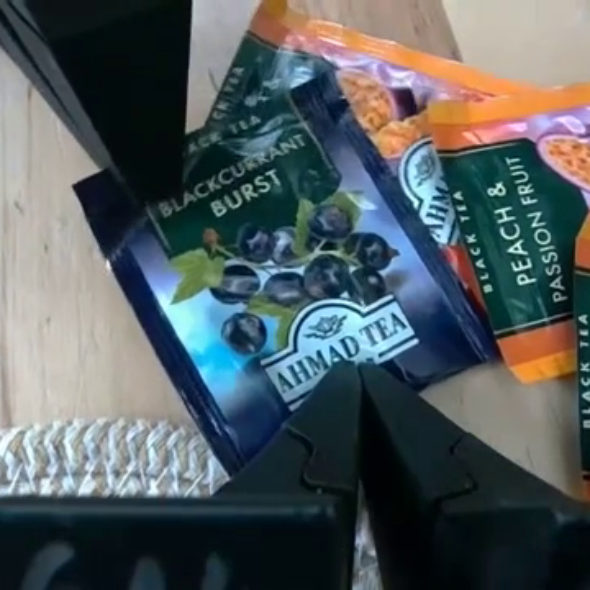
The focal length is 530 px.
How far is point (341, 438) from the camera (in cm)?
7.2
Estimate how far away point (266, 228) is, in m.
0.111
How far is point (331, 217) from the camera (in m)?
0.112
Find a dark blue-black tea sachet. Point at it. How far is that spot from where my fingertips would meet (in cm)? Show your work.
Where the fingertips would meet: pixel (366, 392), depth ≈ 11.0 cm
Dark blue-black tea sachet: pixel (285, 277), depth ≈ 10.9 cm
Ahead = object depth - fingertip depth = 10.9 - 11.0 = -0.1 cm
Right of the fingertips ≈ -1.6 cm
Down from the fingertips ≈ -2.3 cm
Straight-line distance = √(ahead² + right² + down²) = √((-0.1)² + (-1.6)² + (-2.3)²) = 2.8 cm
